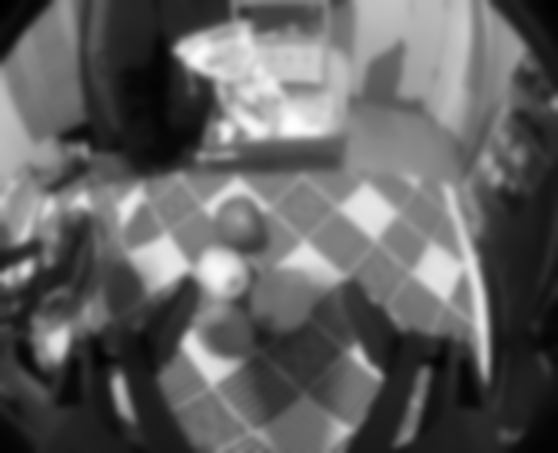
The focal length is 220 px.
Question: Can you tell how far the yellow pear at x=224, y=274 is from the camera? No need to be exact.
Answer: I'd estimate 216mm.

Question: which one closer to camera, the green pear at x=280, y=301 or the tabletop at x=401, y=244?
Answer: It's the green pear.

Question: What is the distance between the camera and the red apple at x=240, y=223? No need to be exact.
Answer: The red apple at x=240, y=223 sits about 250mm away.

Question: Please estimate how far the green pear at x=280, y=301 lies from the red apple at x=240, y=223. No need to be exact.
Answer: Around 102mm, point to point.

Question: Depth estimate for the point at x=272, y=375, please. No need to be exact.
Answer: 201mm.

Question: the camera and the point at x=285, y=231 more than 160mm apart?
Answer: yes

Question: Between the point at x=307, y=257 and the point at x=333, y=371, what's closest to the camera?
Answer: The point at x=333, y=371 sits closer.

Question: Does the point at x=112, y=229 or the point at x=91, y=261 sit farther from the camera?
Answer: I think the point at x=112, y=229.

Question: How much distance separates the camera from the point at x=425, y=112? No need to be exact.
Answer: Maybe 1213mm.

